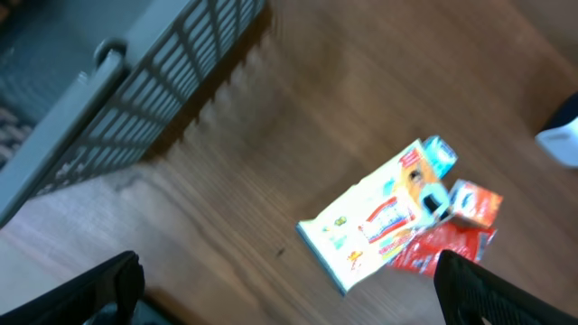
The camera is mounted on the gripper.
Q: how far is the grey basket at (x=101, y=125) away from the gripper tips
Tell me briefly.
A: Estimated at 192 mm.
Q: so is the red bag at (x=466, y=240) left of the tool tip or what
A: no
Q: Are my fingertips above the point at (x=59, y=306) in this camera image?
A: Yes.
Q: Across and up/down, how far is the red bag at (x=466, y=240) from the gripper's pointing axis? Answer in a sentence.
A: It's 268 mm right and 227 mm down.
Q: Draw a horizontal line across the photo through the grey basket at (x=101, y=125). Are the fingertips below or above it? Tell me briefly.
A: The fingertips appear below the grey basket at (x=101, y=125) in the photo.
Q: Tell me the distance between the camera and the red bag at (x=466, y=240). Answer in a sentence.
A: It's roughly 441 mm from the lens.
